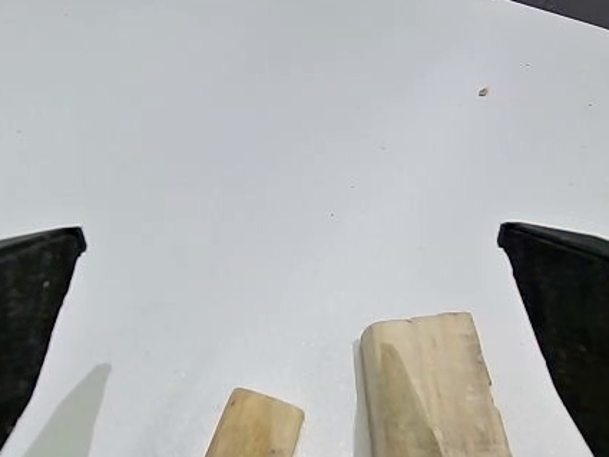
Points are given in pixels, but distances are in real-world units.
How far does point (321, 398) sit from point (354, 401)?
0.012 metres

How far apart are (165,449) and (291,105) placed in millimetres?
188

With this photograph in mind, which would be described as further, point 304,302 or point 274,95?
point 274,95

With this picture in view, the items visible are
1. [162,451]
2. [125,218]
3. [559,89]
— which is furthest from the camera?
[559,89]

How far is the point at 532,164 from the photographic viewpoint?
0.771 feet

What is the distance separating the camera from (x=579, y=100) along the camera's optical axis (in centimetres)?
27.6

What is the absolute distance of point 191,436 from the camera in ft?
0.468

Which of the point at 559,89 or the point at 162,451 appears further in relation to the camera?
the point at 559,89

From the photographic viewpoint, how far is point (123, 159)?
22.3cm

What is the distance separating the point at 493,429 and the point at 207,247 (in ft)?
0.421

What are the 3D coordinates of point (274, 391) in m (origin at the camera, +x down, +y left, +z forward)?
(0.057, 0.011, 0.152)

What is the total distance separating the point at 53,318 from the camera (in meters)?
0.089

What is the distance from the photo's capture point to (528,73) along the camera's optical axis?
29.2 centimetres

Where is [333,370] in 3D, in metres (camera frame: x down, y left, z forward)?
(0.052, -0.010, 0.158)

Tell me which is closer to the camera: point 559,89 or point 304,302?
point 304,302

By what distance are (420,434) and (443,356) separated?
28mm

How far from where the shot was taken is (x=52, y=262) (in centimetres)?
8.9

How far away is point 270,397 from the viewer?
0.145 meters

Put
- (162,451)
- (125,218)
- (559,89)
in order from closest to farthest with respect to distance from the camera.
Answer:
(162,451) < (125,218) < (559,89)

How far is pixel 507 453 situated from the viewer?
5.10 inches

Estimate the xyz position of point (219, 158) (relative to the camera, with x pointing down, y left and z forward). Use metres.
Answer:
(-0.037, 0.044, 0.226)

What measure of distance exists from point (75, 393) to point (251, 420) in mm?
62

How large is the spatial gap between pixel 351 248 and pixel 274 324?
50 millimetres
